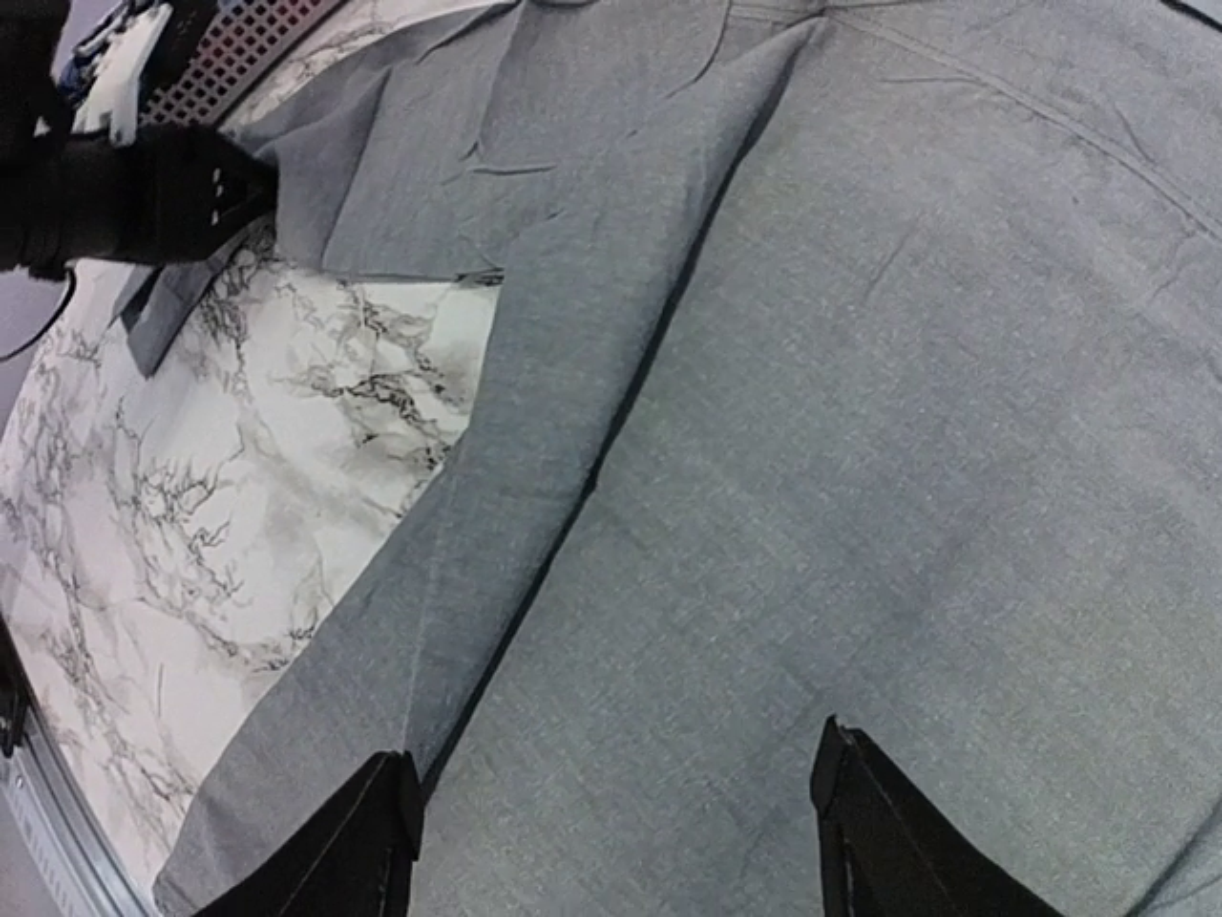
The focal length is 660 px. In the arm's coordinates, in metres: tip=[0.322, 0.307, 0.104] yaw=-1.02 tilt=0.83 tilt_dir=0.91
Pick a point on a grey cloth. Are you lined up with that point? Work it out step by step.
Grey cloth: at (846, 425)
Where the gripper would land if it went straight down: (716, 724)
Gap right in the image: about 0.044 m
Gap up in the image: about 0.085 m
Image right, in the arm's axes = (cos(yaw), sin(yaw)) = (cos(-1.02), sin(-1.02)) = (0.523, -0.852)
Image up, in the arm's axes = (-sin(yaw), cos(yaw)) = (0.852, 0.523)
Move = gap right * image right + gap up * image up = 0.044 * (0.523, -0.852) + 0.085 * (0.852, 0.523) = (0.095, 0.007) m
New position = tip + move = (0.322, 0.307) + (0.095, 0.007) = (0.417, 0.314) m
Length of the move = sqrt(0.095^2 + 0.007^2) = 0.095 m
Lined up (within 0.02 m)? 0.095 >= 0.02, so no
